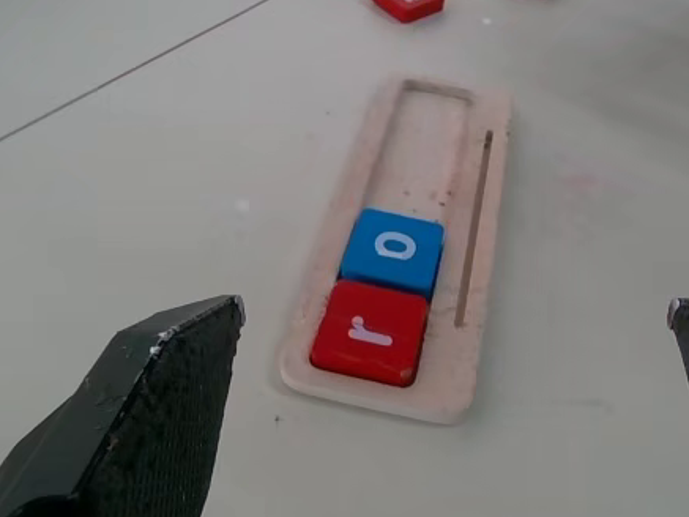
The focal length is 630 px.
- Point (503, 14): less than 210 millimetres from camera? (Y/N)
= N.
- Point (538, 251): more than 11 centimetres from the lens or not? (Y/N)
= Y.
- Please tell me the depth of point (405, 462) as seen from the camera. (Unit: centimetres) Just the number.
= 16.4
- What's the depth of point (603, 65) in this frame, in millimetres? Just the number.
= 298
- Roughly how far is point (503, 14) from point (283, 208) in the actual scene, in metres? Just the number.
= 0.185
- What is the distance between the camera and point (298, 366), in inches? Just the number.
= 7.1
